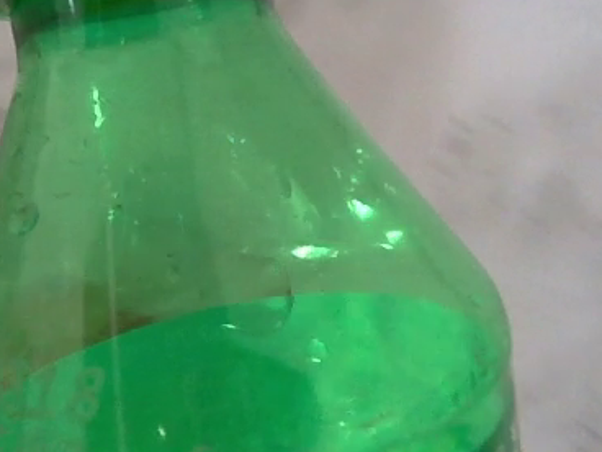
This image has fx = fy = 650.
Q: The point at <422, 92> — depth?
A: About 0.27 metres.
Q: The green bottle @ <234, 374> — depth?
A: About 0.05 metres.
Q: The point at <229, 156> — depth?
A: About 0.06 metres.
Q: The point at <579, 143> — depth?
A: About 0.25 metres.
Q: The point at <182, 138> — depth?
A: About 0.06 metres.
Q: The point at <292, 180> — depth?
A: About 0.06 metres.
